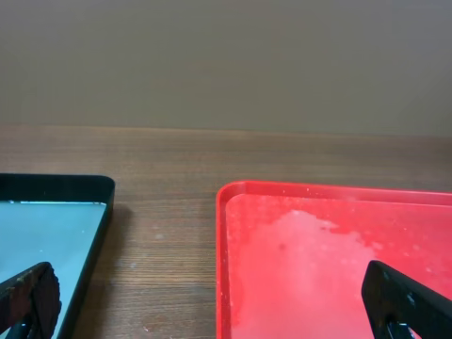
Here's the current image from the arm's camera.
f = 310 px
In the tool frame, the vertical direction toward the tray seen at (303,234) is down.
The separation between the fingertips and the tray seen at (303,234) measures 293 mm.
